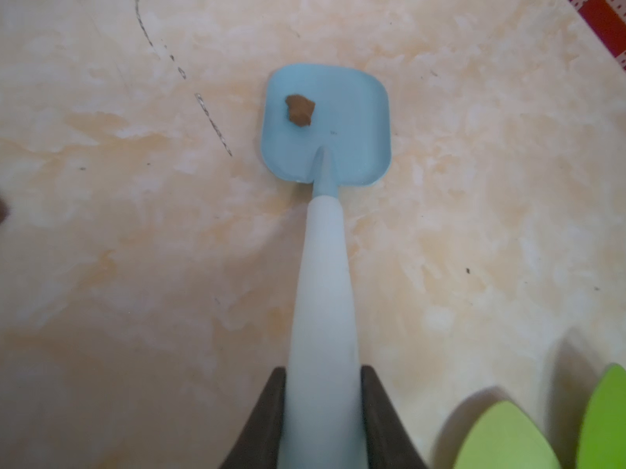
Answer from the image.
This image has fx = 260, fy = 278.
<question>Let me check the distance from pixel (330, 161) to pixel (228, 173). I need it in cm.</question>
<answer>5.6cm</answer>
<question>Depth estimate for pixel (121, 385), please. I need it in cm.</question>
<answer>11.4cm</answer>
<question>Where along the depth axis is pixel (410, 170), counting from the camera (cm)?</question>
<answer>16.4cm</answer>
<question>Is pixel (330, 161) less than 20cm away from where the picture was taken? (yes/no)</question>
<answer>yes</answer>
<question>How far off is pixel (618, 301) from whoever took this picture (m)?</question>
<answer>0.161m</answer>
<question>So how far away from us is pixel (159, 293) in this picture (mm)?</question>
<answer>125mm</answer>
